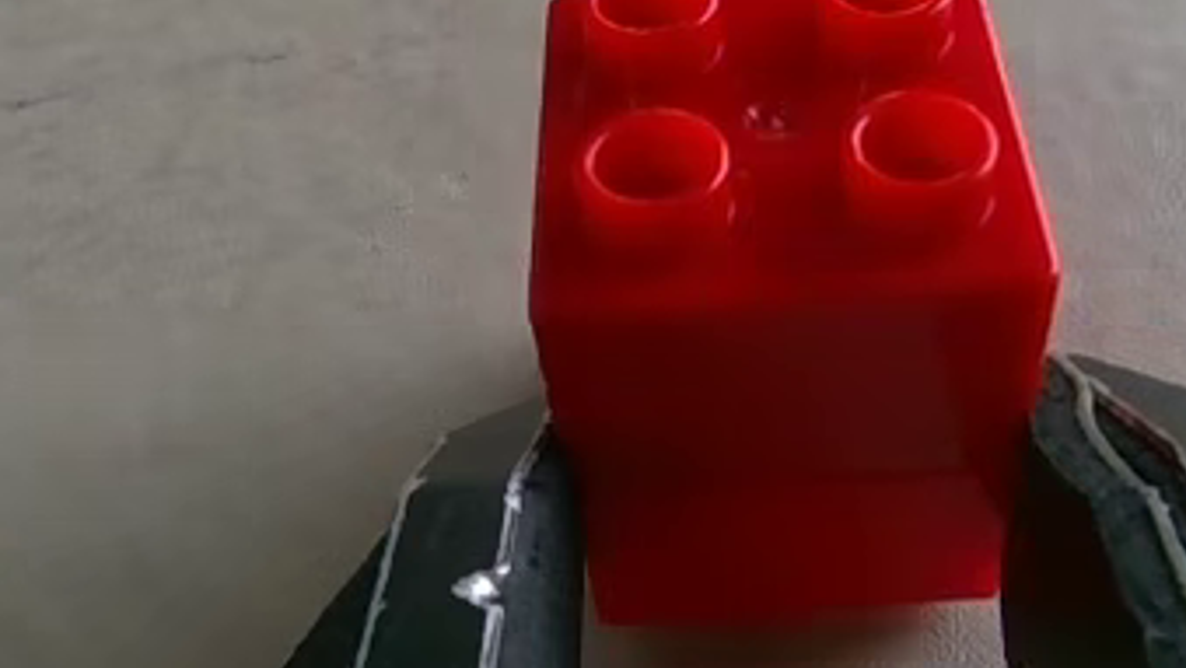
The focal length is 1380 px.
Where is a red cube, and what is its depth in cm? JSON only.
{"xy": [788, 260], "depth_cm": 8.2}
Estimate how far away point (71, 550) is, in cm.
11.4
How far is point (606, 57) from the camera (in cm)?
9.3
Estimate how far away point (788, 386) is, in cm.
8.5
